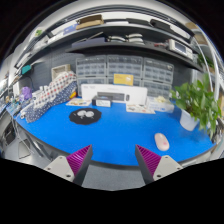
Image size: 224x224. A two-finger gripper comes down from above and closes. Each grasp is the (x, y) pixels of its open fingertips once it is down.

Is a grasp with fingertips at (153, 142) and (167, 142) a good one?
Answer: Yes

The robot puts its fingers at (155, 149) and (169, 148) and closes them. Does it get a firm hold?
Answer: Yes

